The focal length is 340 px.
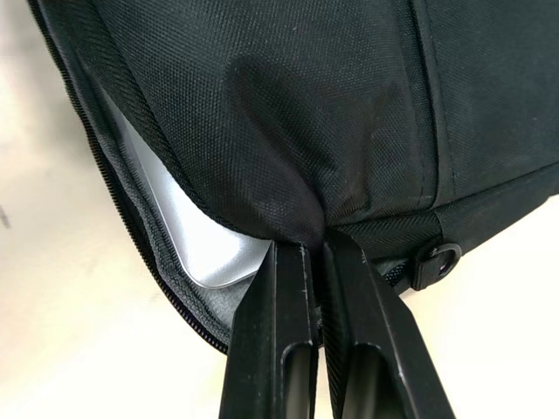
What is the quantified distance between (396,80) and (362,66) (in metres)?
0.014

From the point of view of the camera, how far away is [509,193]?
0.449 ft

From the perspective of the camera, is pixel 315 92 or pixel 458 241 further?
pixel 458 241

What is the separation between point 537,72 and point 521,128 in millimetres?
22

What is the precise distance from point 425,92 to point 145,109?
0.080 m

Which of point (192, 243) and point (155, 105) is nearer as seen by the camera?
point (155, 105)

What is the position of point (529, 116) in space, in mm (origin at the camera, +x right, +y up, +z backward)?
(96, 35, -129)

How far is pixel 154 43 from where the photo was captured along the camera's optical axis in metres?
0.071

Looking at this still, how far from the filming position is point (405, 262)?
4.85 inches

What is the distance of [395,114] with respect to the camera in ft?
0.318

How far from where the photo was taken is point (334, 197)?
0.296 feet

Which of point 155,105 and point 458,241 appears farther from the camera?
point 458,241

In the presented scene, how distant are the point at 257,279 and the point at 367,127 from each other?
2.00 inches

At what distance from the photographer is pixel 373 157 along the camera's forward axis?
9.8 centimetres

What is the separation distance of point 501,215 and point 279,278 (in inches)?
4.48

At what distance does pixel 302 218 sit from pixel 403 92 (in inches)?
1.91

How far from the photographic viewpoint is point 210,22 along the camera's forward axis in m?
0.069

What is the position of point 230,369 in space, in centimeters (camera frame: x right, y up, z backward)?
(-0.8, -2.7, -5.8)

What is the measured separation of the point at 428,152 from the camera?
107mm

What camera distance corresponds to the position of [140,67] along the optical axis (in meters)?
0.072

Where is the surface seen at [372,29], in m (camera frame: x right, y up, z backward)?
(0.024, 0.045, -0.085)
